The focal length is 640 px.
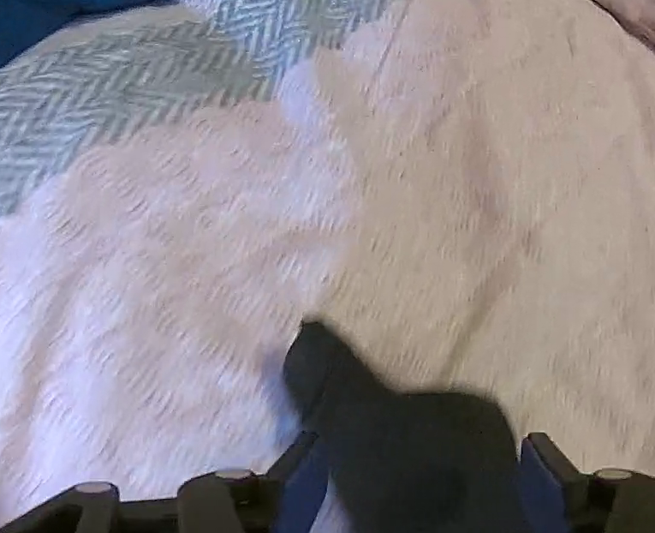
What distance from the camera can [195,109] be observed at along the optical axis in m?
0.26

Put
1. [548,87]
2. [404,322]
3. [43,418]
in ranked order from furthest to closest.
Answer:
1. [548,87]
2. [404,322]
3. [43,418]

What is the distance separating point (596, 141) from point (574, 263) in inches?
2.82

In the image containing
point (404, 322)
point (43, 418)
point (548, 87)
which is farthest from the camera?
point (548, 87)

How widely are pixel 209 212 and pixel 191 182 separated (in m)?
0.01

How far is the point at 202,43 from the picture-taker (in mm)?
278

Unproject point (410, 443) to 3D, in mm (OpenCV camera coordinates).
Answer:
(29, 62, 221)

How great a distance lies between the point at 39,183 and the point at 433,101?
0.574ft

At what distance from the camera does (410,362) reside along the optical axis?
0.788 feet

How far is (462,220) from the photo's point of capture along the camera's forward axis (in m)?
0.27

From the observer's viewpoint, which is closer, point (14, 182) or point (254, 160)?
point (14, 182)

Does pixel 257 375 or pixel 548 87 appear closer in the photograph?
pixel 257 375

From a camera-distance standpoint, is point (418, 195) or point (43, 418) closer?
point (43, 418)

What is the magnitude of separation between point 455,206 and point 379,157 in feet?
0.13

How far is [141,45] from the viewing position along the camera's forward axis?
10.34 inches

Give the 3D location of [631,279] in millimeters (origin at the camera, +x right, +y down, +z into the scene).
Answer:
(140, 5, 275)

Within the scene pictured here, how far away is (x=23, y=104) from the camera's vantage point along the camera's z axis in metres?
0.23

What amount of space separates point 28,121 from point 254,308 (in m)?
0.12

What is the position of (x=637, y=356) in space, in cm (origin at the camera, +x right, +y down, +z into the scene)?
(13.7, 4.0, 26.2)

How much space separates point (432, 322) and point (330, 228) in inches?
2.14

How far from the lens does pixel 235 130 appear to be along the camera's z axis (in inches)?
10.21

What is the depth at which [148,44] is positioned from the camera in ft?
0.87

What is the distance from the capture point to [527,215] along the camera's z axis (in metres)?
0.28
